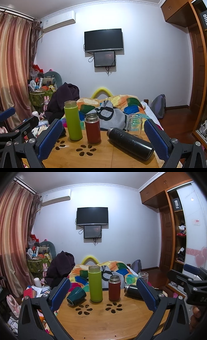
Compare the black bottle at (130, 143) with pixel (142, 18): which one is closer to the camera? It looks like the black bottle at (130, 143) is nearer.
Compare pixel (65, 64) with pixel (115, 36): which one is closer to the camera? It looks like pixel (115, 36) is nearer.
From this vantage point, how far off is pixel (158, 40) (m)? The depth is 1.64 m.
